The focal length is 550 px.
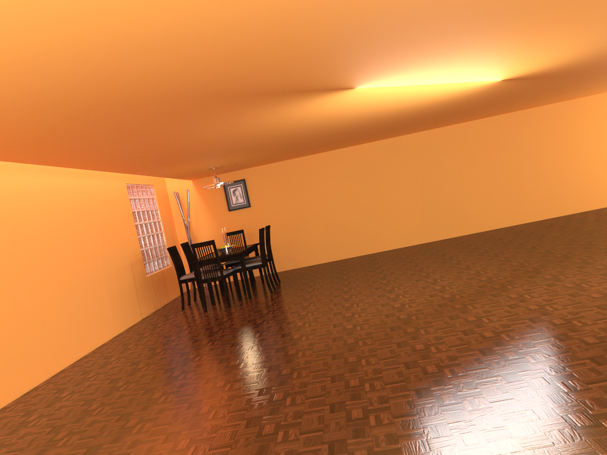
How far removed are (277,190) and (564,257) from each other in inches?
181

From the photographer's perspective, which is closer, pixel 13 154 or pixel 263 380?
pixel 263 380

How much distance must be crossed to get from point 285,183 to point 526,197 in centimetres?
374

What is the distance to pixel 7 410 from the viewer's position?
151 inches

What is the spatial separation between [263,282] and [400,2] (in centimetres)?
585

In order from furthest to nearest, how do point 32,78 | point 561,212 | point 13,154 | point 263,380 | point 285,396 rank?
point 561,212
point 13,154
point 263,380
point 285,396
point 32,78

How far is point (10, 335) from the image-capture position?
418 centimetres

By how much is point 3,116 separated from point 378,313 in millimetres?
2998

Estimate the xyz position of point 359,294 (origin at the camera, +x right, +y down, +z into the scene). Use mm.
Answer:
(555, 668, 5431)

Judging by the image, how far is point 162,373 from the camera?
3.97 metres

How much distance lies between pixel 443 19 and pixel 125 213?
5284mm

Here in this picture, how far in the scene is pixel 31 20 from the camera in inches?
65.3

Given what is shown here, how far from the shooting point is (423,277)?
565 centimetres

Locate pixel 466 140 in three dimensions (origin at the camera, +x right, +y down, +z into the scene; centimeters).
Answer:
(252, -135, 843)

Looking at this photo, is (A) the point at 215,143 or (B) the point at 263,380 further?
(A) the point at 215,143

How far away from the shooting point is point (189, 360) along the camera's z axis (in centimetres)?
418

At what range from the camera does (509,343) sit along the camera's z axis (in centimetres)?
306

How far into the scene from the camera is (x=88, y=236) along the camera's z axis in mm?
5775

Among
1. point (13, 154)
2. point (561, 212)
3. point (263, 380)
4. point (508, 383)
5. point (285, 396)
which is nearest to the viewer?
point (508, 383)

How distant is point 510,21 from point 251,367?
2590 mm

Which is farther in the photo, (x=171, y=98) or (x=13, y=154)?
(x=13, y=154)

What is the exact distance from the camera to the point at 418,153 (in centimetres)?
849

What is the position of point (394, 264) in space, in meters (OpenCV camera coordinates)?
(1.16, 0.47, 6.97)
